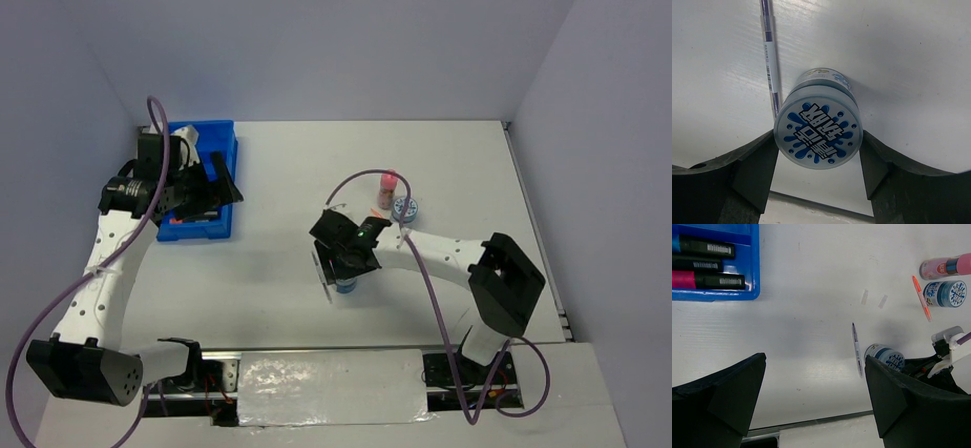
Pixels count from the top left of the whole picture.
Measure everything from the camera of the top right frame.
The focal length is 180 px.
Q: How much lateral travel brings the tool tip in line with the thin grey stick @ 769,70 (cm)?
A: Left by 4.9 cm
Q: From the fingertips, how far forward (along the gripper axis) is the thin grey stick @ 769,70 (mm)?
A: 62 mm
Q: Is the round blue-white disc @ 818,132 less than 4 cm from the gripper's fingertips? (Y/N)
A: Y
